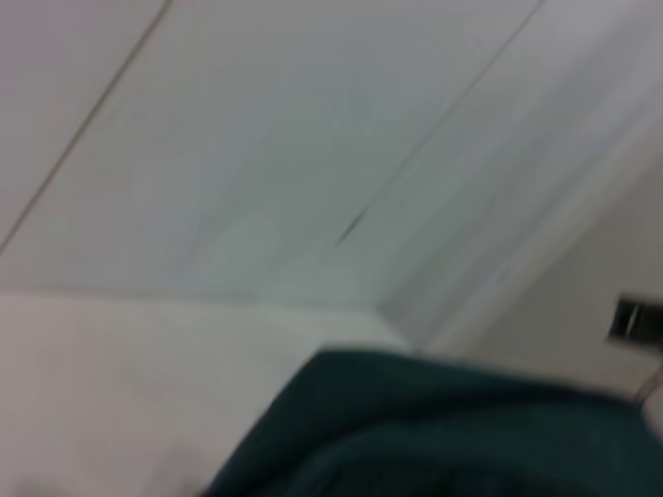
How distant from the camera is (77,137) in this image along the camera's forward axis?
386 millimetres

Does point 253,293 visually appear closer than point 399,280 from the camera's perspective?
Yes

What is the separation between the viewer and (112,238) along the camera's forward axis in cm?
47.8

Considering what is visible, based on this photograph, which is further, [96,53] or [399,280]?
[399,280]

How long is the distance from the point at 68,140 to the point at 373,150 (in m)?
0.33

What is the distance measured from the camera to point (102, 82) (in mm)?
368

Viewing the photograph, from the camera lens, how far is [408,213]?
0.81 meters

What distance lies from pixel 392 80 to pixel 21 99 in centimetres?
32.2

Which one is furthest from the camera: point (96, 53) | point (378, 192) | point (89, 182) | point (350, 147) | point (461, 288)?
point (461, 288)

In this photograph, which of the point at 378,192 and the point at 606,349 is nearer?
the point at 378,192

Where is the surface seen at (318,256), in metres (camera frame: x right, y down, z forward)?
(-0.008, 0.006, 0.733)

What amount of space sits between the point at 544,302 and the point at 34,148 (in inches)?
58.99

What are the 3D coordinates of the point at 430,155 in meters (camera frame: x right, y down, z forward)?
(0.121, -0.110, 0.725)

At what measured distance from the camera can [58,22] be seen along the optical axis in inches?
12.75

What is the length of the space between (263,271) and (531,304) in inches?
46.14

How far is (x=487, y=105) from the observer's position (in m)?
0.72

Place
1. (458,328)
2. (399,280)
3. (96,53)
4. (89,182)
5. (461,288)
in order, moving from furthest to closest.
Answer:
1. (458,328)
2. (461,288)
3. (399,280)
4. (89,182)
5. (96,53)

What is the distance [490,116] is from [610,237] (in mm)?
1015

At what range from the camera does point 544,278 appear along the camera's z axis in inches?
65.36

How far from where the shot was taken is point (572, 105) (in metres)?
0.90

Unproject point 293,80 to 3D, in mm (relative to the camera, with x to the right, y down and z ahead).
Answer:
(-24, -130, 478)

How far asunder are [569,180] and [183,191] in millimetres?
905

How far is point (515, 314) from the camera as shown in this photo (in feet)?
5.52
